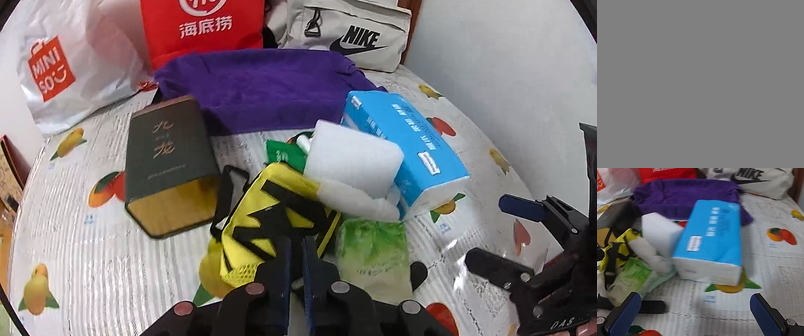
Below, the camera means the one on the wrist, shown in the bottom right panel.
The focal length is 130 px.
Q: The tissue pack at pixel [711, 241] and pixel [662, 178]: which is further from the camera?
A: pixel [662, 178]
Q: Estimate the distance between the camera and pixel [611, 287]. (in centimetres)
A: 15.5
Q: At what distance from the camera does pixel [707, 221] appear in centimetres?
A: 19.6
